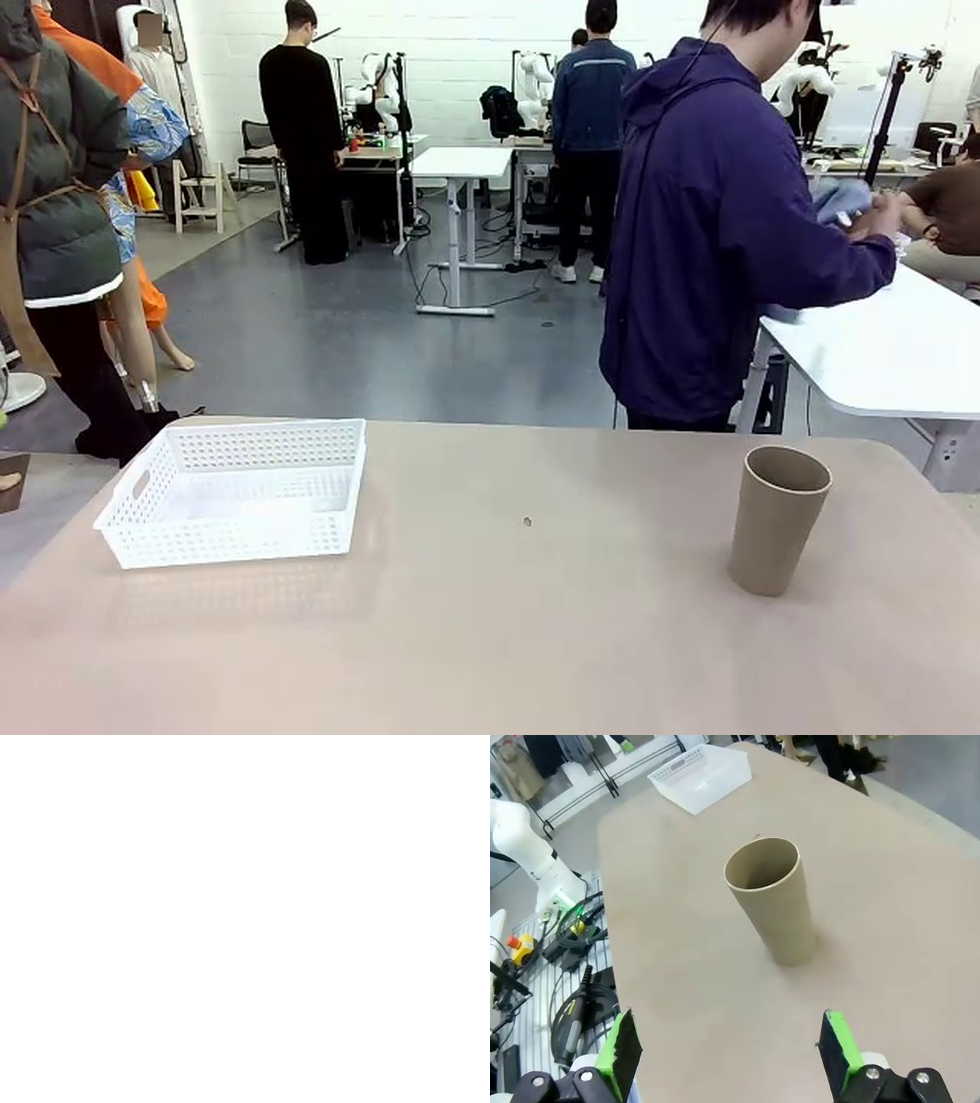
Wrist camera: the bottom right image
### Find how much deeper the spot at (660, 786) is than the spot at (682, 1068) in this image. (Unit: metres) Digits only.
0.544

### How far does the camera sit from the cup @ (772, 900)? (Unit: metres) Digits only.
0.343

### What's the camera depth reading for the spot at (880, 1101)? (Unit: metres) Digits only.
0.083

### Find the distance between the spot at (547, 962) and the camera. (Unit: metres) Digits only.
0.894

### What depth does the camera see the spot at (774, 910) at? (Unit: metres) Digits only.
0.354

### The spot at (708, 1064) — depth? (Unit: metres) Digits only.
0.398

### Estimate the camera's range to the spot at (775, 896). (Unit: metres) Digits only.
0.337

